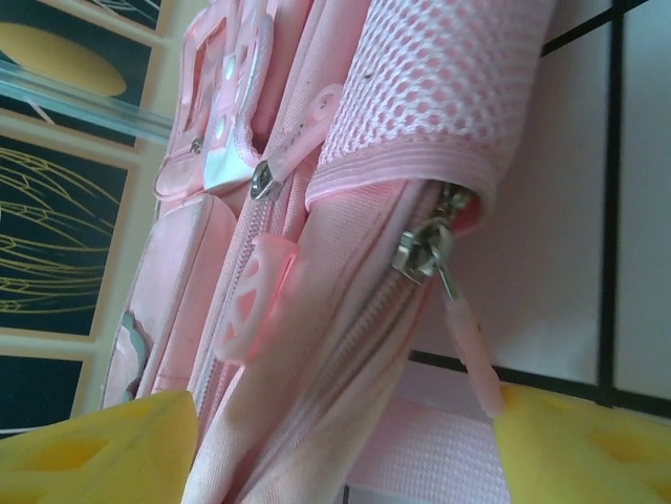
- How far must the arm move sideways so the gripper is aligned with the strap at (x=425, y=454)?
- right: 3 centimeters
- Distance of the bag at (x=413, y=89) from the gripper fingertips?
- 7 centimeters
- Up or down in my own frame, to aim at the strap at (x=425, y=454)?
- down
